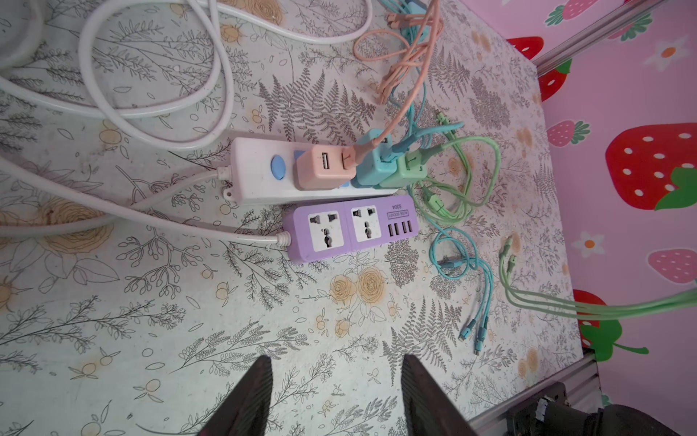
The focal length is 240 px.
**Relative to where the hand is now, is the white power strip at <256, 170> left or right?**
Left

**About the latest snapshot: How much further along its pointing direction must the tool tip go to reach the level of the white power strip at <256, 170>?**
Approximately 14.8cm

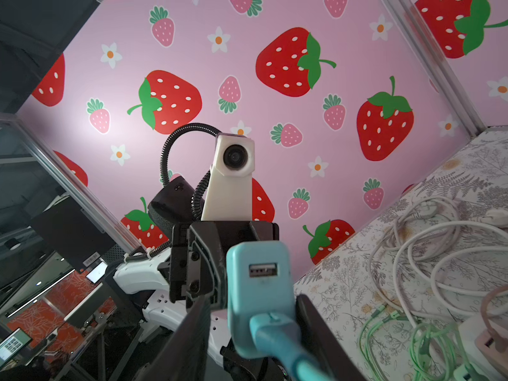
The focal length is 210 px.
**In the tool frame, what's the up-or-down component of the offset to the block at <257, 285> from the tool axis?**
1.7cm up

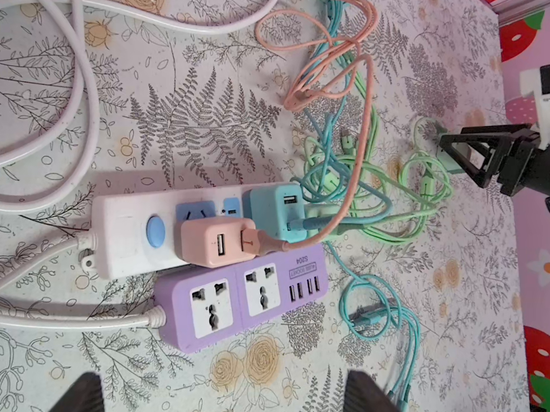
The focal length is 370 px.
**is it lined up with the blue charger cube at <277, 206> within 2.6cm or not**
No

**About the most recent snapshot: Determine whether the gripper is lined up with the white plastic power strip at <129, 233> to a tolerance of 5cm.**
No

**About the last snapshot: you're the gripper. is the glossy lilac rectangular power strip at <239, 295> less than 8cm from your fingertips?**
No

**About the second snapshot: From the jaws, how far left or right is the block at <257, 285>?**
0.3cm right

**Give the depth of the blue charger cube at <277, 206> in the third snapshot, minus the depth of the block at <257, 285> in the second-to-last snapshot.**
18.2cm

